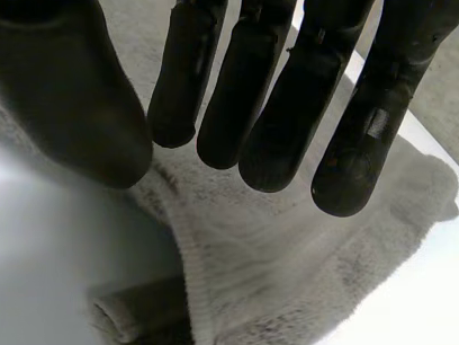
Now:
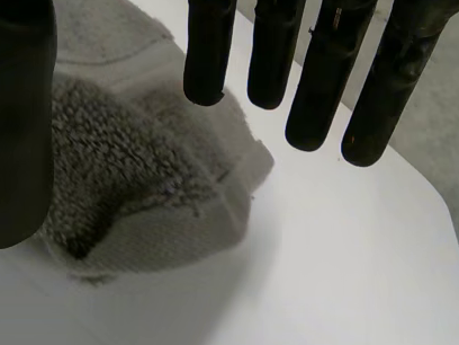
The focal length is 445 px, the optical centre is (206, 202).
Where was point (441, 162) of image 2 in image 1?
out of view
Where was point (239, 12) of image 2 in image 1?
out of view
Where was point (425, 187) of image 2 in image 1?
out of view
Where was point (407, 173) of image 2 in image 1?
out of view
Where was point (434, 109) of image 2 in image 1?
out of view
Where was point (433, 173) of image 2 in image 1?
out of view
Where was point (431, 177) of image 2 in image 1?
out of view
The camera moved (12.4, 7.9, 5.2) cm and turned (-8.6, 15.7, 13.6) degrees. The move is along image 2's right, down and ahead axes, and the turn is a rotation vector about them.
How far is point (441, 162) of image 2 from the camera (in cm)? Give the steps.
In image 1: out of view, so can't triangulate
Estimated depth: about 60.6 cm
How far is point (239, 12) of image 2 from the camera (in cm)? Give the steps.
In image 1: out of view, so can't triangulate
Estimated depth: about 60.9 cm
